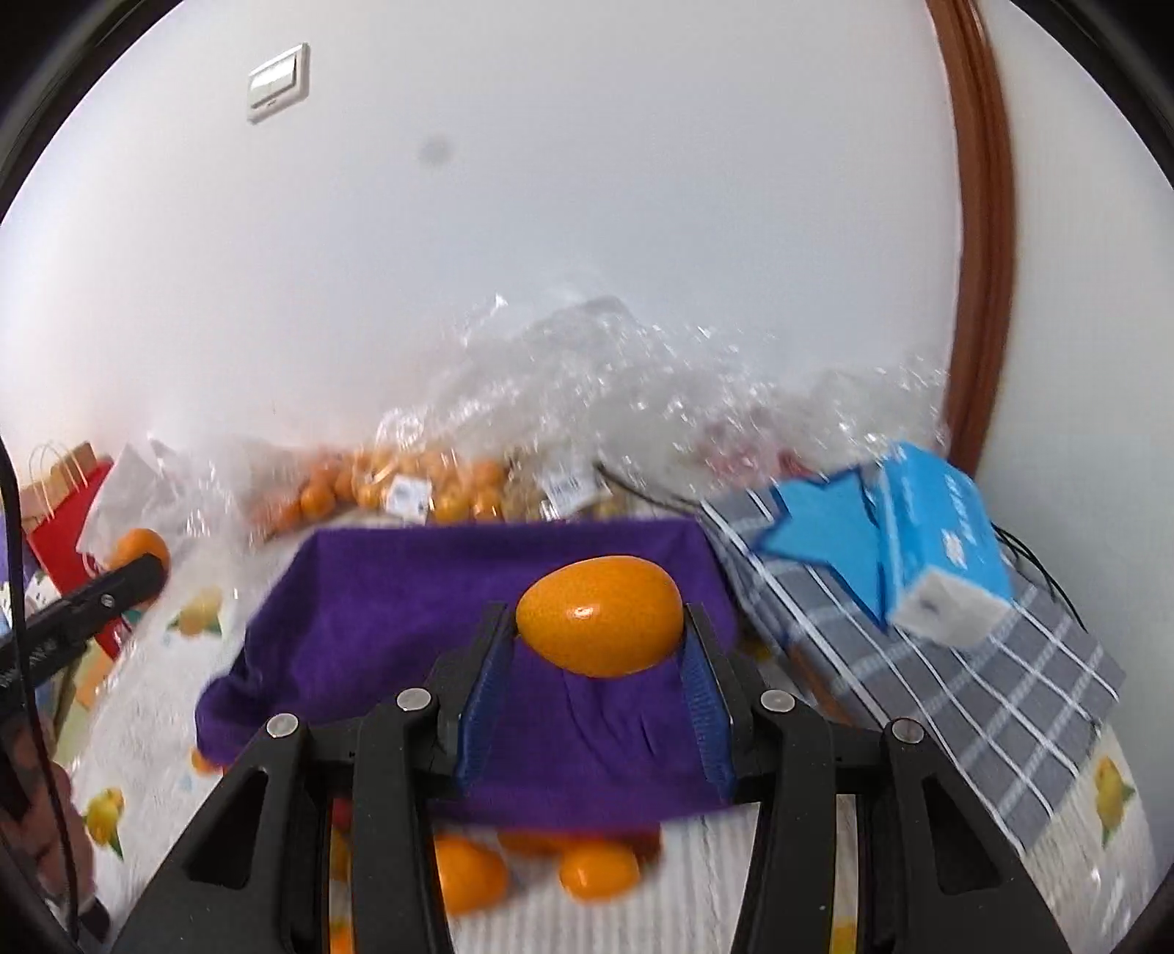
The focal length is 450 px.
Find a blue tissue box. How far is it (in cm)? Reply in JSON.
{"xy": [940, 536], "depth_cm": 22.1}
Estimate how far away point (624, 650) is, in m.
0.097
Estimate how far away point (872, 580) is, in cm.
26.9
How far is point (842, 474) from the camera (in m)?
0.348
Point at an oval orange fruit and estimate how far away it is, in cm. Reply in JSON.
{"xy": [599, 615], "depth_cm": 9.7}
